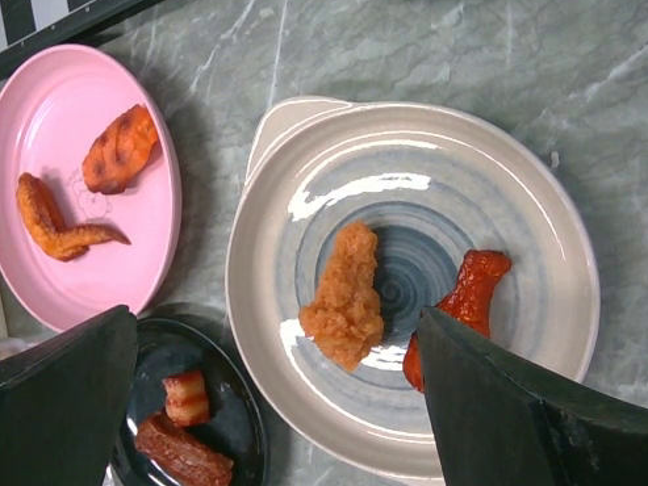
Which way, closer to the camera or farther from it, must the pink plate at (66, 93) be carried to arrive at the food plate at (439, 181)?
closer
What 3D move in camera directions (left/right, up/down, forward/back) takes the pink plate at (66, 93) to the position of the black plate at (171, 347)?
right 3.3 in; down 7.0 in; back 1.1 in
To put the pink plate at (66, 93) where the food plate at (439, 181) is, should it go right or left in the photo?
right
